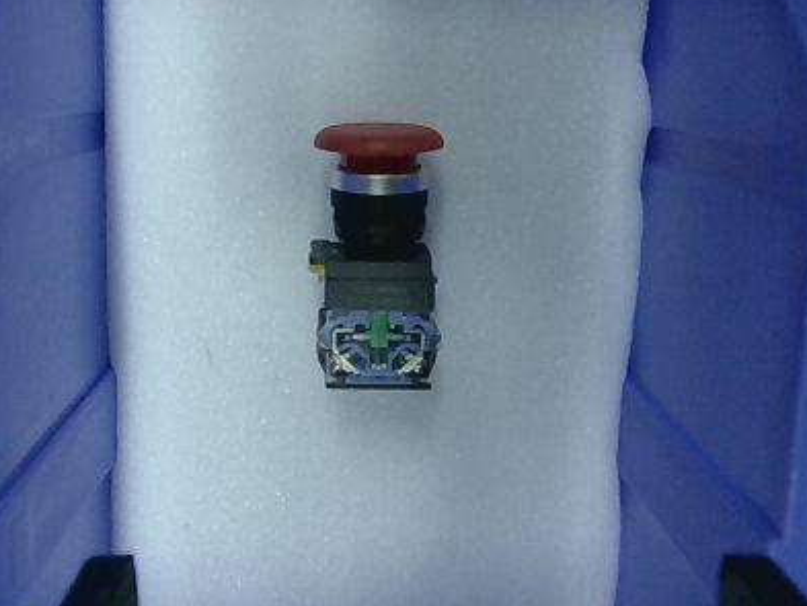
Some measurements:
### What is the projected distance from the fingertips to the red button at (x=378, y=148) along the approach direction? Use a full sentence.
For the fingertips to be even with the red button at (x=378, y=148), the arm must advance 0.114 metres.

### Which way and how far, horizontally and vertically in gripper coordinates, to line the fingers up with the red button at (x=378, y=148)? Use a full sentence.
The alignment correction needed for the red button at (x=378, y=148) in the gripper's frame is 0.009 metres to the left and 0.069 metres up.

